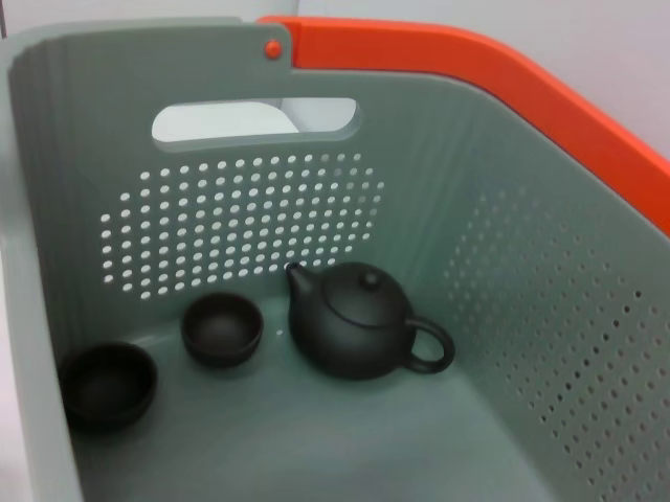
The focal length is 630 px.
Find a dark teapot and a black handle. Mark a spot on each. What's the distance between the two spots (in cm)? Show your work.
Dark teapot: pixel (354, 324), depth ≈ 37.7 cm
Black handle: pixel (415, 363), depth ≈ 41.4 cm
Offset across the image ≈ 5.0 cm
Depth offset = 41.4 - 37.7 = 3.7 cm
Straight-line distance = √(offset across the image² + depth offset²) = √(5.0² + 3.7²) = 6.2 cm
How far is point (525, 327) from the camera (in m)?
0.37
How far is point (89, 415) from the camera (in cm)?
33.0
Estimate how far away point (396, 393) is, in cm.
40.5
